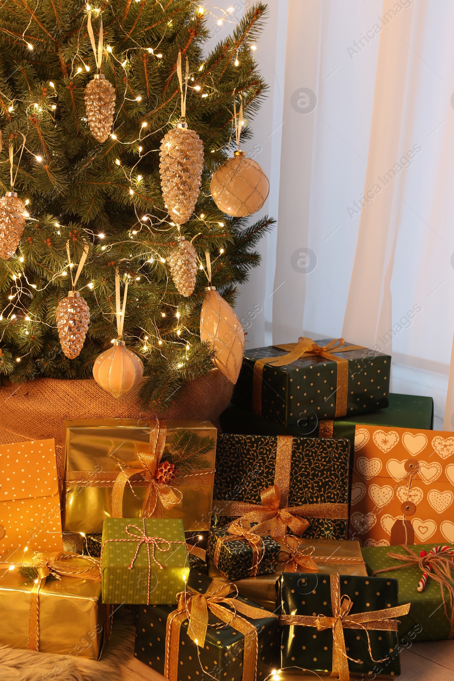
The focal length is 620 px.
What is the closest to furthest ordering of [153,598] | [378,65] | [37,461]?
[153,598] < [37,461] < [378,65]

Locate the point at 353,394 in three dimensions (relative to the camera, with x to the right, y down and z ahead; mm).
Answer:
(293, 126, 1434)

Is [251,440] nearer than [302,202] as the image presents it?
Yes

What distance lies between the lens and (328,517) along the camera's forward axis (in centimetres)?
124

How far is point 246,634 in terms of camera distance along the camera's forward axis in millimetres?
936

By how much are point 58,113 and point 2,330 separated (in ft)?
1.43

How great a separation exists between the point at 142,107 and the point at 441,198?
0.85 metres

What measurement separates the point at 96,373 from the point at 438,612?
73 cm

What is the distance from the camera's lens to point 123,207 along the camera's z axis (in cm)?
129

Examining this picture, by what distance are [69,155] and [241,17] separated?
107 cm

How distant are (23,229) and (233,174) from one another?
14.3 inches

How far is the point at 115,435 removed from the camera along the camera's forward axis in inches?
44.8

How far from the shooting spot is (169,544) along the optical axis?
3.34 feet

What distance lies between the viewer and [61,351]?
1.31 metres

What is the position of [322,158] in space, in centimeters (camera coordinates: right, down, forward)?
(28, -54, 184)

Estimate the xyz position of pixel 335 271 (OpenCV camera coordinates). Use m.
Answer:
(0.33, -0.21, 1.88)

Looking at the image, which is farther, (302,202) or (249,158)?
(302,202)

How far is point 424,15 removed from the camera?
1548 mm

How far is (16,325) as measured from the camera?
1.21m

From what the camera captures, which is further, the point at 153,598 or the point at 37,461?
the point at 37,461

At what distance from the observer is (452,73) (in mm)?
1547

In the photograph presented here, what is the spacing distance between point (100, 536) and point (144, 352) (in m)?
0.37

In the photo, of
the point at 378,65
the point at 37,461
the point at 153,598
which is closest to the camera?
the point at 153,598
